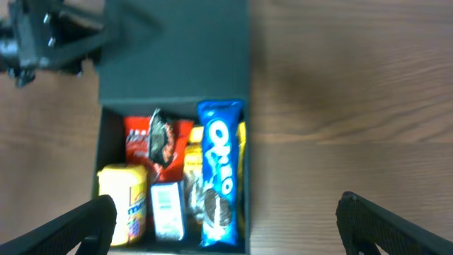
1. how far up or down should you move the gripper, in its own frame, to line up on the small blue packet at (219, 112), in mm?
30 millimetres down
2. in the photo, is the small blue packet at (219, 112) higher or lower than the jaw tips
higher
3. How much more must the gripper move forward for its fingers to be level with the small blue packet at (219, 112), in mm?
189 millimetres
